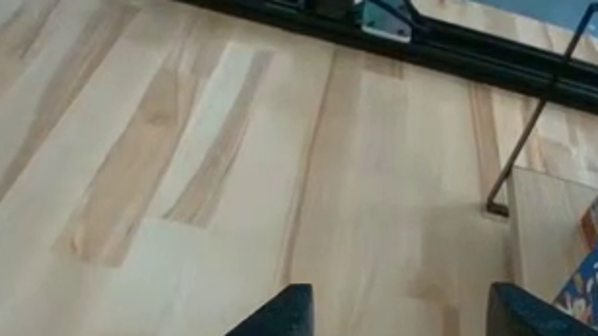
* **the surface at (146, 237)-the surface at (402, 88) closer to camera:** The surface at (146, 237).
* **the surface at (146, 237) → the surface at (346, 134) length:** 198 mm.
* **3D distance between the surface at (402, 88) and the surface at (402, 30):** 73 mm.
